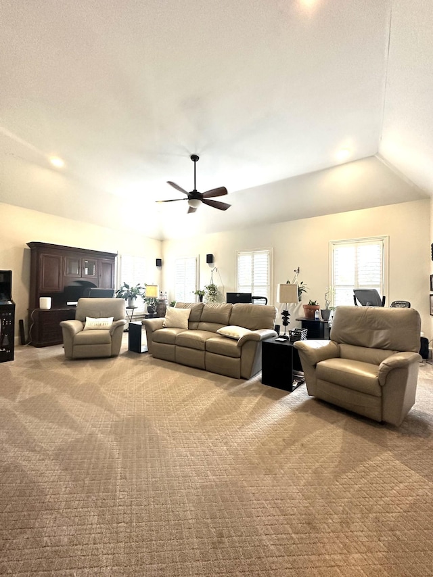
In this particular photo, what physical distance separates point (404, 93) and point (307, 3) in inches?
60.8

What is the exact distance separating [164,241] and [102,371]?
19.9 feet

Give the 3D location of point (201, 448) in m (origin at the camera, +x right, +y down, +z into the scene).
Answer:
(-0.12, 1.36, 2.21)

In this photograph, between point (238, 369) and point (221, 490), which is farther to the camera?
point (238, 369)

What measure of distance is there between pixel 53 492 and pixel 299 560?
1.55m

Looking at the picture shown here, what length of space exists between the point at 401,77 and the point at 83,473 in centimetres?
464

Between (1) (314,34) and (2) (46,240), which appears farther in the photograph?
(2) (46,240)

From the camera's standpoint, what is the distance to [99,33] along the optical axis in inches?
94.4

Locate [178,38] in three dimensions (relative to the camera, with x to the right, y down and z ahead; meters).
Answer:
(-0.35, -2.36, 2.43)

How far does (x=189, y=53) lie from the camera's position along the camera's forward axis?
102 inches

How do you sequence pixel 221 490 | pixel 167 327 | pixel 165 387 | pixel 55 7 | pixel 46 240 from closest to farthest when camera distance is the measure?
pixel 221 490 < pixel 55 7 < pixel 165 387 < pixel 167 327 < pixel 46 240

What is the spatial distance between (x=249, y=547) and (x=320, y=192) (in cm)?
606

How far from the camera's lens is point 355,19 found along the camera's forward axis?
7.33 ft

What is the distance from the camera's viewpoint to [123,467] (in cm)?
196

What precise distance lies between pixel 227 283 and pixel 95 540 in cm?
676

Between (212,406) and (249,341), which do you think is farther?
(249,341)

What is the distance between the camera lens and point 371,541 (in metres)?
1.40

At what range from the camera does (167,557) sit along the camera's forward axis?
4.32ft

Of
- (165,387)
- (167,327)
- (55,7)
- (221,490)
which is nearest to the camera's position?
(221,490)

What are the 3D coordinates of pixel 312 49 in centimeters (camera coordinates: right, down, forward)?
(95, -234, 253)

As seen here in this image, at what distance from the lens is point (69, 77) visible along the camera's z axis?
9.53 feet

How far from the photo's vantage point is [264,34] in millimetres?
2379

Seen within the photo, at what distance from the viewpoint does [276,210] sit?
261 inches
